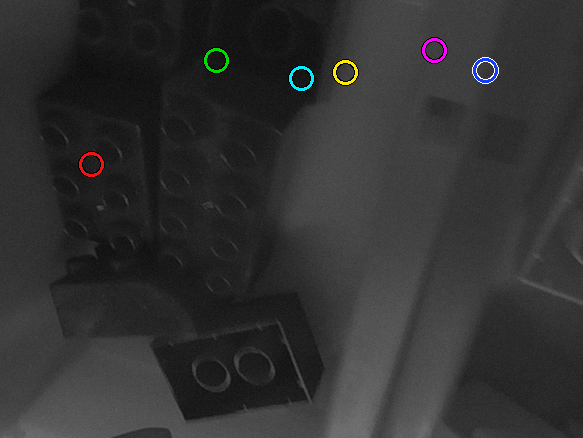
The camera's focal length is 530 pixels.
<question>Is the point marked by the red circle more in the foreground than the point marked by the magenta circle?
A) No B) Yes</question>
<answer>A)</answer>
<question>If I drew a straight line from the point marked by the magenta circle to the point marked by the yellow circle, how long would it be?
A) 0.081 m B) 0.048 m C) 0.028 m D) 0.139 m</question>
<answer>A)</answer>
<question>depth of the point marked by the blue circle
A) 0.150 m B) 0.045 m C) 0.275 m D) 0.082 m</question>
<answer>D)</answer>
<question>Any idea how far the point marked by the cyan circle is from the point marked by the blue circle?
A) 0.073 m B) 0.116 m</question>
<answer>A)</answer>
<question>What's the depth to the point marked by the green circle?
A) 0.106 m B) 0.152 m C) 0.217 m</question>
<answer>B)</answer>
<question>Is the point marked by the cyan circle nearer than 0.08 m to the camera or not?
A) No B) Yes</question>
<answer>A)</answer>
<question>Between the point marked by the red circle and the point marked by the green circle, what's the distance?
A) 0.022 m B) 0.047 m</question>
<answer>B)</answer>
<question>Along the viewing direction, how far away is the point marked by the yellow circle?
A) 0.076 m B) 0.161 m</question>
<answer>B)</answer>
